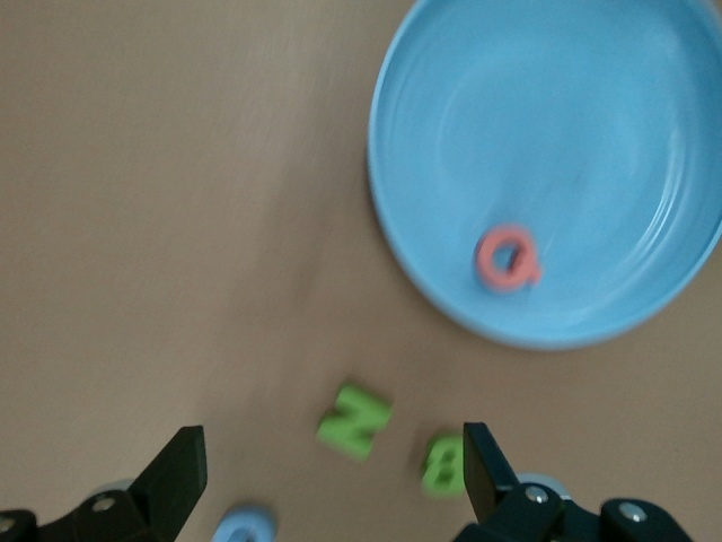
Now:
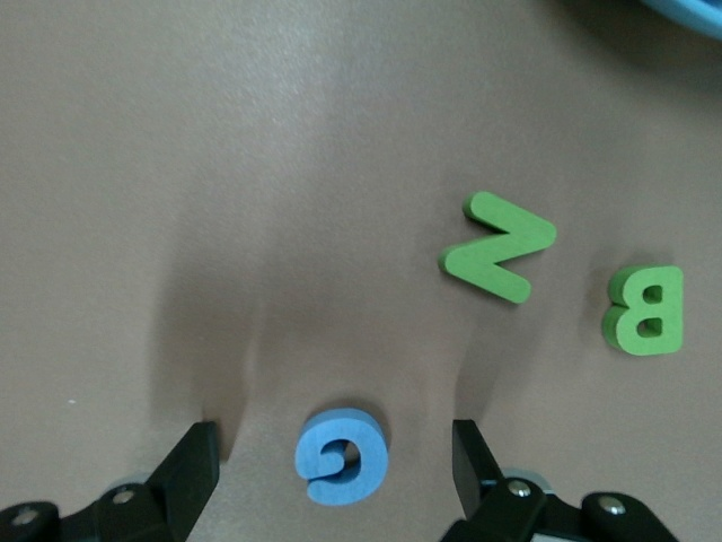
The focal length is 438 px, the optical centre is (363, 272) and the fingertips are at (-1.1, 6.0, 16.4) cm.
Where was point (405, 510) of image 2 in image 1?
out of view
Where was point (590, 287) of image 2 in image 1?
[411, 449]
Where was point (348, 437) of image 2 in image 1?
[248, 528]
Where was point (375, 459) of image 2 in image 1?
out of view
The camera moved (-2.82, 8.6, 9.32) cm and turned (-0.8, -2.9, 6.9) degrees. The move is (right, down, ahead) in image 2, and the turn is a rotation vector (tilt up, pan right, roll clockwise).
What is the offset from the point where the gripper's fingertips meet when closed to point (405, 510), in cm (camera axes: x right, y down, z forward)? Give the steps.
In image 1: out of view, so can't triangulate
Estimated depth ~ 16.1 cm
Right of the camera = (x - centre x) * depth / focal length = (405 - 363) * 16.1 / 438 = 1.5 cm
Down from the camera = (y - centre y) * depth / focal length = (510 - 272) * 16.1 / 438 = 8.7 cm
Offset = (right, down, depth) - fingertips = (1.5, 8.7, 16.1) - (-1.1, 6.0, 16.4) = (2.6, 2.7, -0.3) cm
Between the fingers? no
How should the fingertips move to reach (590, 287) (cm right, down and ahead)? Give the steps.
In image 1: (411, 449)
Lens distortion: small
Corrected for the turn = (411, 449) rotated by (0.8, 2.9, -6.9) degrees = (454, 435)
Shift in y = 435 - 287 = 148 px
Pixels from centre = 435 - 272 = 163 px
Depth = (focal length * move down - pixels from centre * move ahead) / shift = (438 * 8.6 - 163 * 9.32) / 148 = (3766.8 - 1519.16) / 148 = 2247.64 / 148 = 15.2 cm
Right of the camera = (x - centre x) * depth / focal length = (590 - 363) * 15.2 / 438 = 7.9 cm
Down from the camera = (y - centre y) * depth / focal length = (287 - 272) * 15.2 / 438 = 0.5 cm
Offset = (right, down, depth) - fingertips = (7.9, 0.5, 15.2) - (-1.1, 6.0, 16.4) = (9.0, -5.5, -1.2) cm
Between the fingers? no
